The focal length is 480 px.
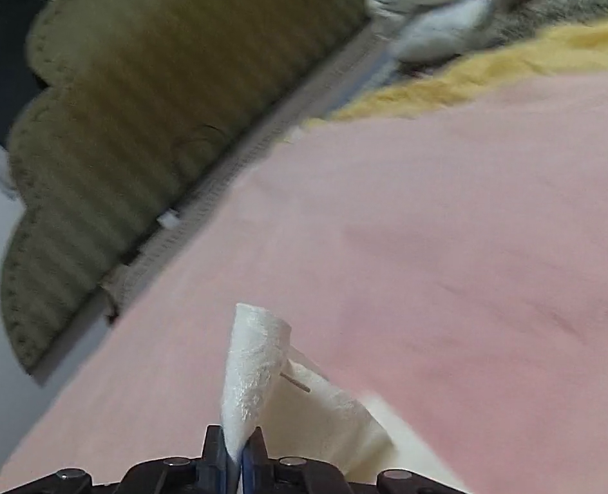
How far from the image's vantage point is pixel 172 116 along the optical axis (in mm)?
1369

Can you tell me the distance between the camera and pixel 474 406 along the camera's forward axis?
0.17m

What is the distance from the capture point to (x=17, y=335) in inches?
48.74

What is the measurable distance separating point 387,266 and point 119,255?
3.950 ft

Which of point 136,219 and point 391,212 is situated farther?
point 136,219

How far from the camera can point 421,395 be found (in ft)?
0.64

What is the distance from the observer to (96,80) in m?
1.28

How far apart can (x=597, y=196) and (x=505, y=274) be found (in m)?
0.06

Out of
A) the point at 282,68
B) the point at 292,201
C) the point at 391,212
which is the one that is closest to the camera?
the point at 391,212

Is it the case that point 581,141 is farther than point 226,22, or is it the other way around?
point 226,22

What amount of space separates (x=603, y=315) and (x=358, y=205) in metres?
0.23

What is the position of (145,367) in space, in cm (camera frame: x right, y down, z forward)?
(-15.4, 11.6, 44.0)

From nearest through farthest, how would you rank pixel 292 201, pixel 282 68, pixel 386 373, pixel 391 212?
pixel 386 373 → pixel 391 212 → pixel 292 201 → pixel 282 68

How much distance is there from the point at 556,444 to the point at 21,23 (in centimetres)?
172.9

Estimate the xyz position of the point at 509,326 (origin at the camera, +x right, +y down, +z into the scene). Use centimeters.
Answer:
(8.9, 3.0, 19.2)

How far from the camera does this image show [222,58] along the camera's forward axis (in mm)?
1425

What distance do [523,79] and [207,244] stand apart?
406mm

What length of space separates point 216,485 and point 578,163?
23.8 cm

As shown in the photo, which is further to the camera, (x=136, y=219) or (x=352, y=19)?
(x=352, y=19)

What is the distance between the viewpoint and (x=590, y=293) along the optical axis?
17.1 cm

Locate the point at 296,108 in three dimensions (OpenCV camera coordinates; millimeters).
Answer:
(-12, -376, 1269)

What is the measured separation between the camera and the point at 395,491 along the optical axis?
78 mm

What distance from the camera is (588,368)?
0.15m
